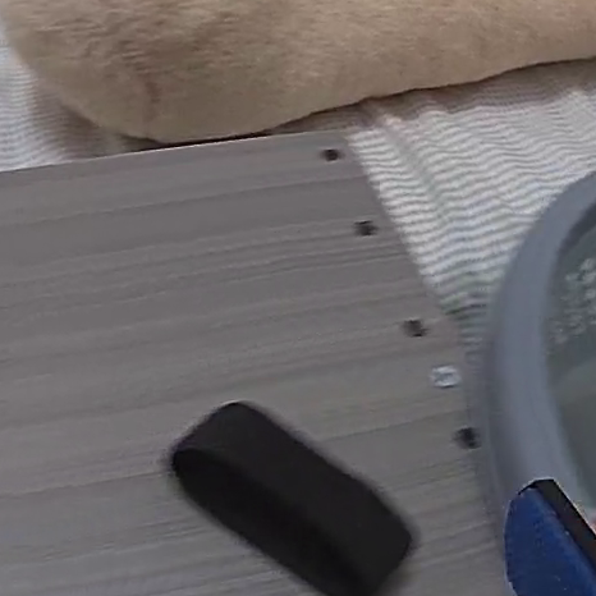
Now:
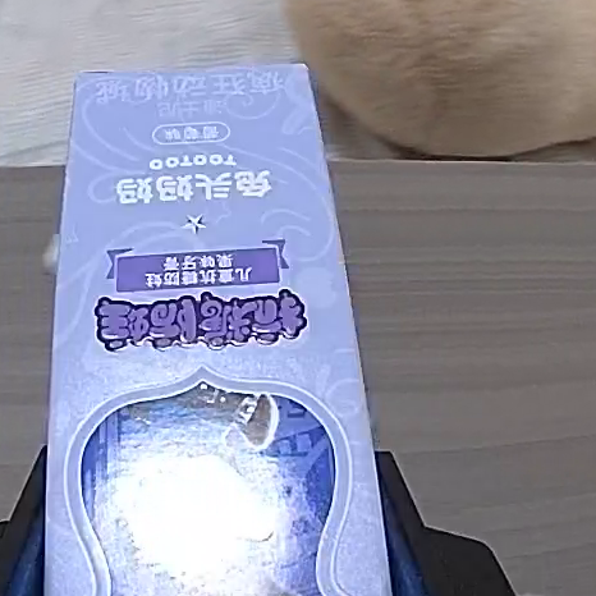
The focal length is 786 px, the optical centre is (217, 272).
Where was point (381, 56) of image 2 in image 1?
[77, 49]
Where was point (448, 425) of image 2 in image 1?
[63, 459]
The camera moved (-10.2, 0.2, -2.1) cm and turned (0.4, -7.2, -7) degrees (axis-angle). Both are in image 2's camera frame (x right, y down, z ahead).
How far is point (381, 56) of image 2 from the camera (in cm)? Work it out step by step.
In image 1: (77, 49)
Lens distortion: too large to triangulate
Estimated depth ≈ 42.3 cm
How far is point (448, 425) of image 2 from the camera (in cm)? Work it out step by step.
In image 1: (63, 459)
Lens distortion: too large to triangulate
Estimated depth ≈ 25.4 cm
